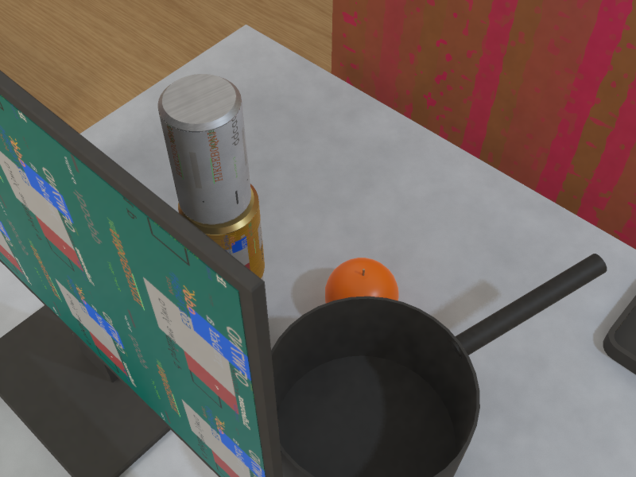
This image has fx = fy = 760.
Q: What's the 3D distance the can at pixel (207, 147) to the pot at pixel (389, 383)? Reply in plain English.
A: Looks like 35.9 centimeters.
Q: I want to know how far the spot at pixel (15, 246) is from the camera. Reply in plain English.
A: 67.1 centimeters, roughly.
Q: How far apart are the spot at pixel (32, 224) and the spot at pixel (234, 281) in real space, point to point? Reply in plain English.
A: Straight line: 28.7 centimeters.
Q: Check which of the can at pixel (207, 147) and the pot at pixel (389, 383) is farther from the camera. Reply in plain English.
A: The pot is farther.
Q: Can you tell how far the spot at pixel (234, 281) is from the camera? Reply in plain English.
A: Roughly 33.6 centimeters from the viewpoint.
